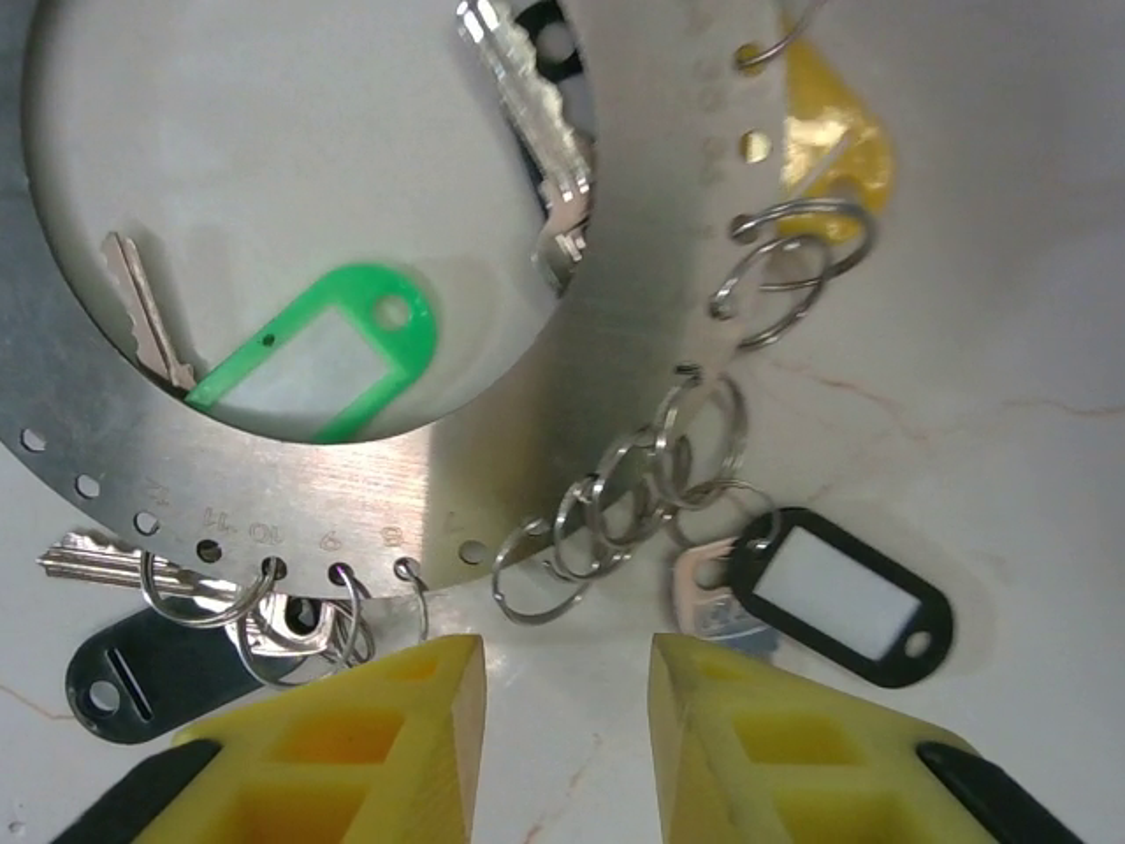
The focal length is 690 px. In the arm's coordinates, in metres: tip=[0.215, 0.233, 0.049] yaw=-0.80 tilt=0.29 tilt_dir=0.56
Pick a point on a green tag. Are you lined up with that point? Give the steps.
Green tag: at (354, 341)
Where the gripper would land: (557, 576)
Gap right in the picture ≈ -0.034 m
Gap up in the picture ≈ 0.041 m
Picture right, in the arm's axes = (cos(yaw), sin(yaw)) = (cos(-0.80), sin(-0.80)) = (0.697, -0.717)
Picture up, in the arm's axes = (-sin(yaw), cos(yaw)) = (0.717, 0.697)
Move = gap right · picture right + gap up · picture up = -0.034 · (0.697, -0.717) + 0.041 · (0.717, 0.697) = (0.006, 0.053) m
Goal = tip + move = (0.215, 0.233) + (0.006, 0.053) = (0.221, 0.286) m
Distance to move = √(0.006² + 0.053²) = 0.053 m
Lined up (within 0.02 m)? 0.053 ≥ 0.02, so no
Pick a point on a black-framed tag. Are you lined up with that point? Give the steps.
Black-framed tag: at (920, 649)
Where the gripper would land: (557, 576)
Gap right in the picture ≈ 0.069 m
Gap up in the picture ≈ -0.017 m
Picture right, in the arm's axes = (cos(yaw), sin(yaw)) = (cos(-0.80), sin(-0.80)) = (0.697, -0.717)
Picture up, in the arm's axes = (-sin(yaw), cos(yaw)) = (0.717, 0.697)
Move = gap right · picture right + gap up · picture up = 0.069 · (0.697, -0.717) + (-0.017) · (0.717, 0.697) = (0.036, -0.061) m
Goal = tip + move = (0.215, 0.233) + (0.036, -0.061) = (0.251, 0.172) m
Distance to move = √(0.036² + (-0.061)²) = 0.071 m
Lined up (within 0.02 m)? 0.071 ≥ 0.02, so no
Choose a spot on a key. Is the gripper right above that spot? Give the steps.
Key: at (159, 356)
Where the gripper would land: (557, 576)
Gap right in the picture ≈ -0.066 m
Gap up in the picture ≈ 0.040 m
Picture right, in the arm's axes = (cos(yaw), sin(yaw)) = (cos(-0.80), sin(-0.80)) = (0.697, -0.717)
Picture up, in the arm's axes = (-sin(yaw), cos(yaw)) = (0.717, 0.697)
Move = gap right · picture right + gap up · picture up = -0.066 · (0.697, -0.717) + 0.040 · (0.717, 0.697) = (-0.017, 0.075) m
Goal = tip + move = (0.215, 0.233) + (-0.017, 0.075) = (0.198, 0.308) m
Distance to move = √((-0.017)² + 0.075²) = 0.077 m
Lined up (within 0.02 m)? 0.077 ≥ 0.02, so no
